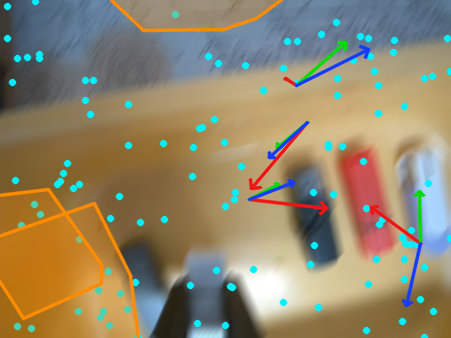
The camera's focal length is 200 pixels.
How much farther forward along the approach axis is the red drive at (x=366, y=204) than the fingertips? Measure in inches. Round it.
1in.
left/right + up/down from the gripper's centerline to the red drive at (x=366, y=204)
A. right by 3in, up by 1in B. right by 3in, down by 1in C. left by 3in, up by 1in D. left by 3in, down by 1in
A
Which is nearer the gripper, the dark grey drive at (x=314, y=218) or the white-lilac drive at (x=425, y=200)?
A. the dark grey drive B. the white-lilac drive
A
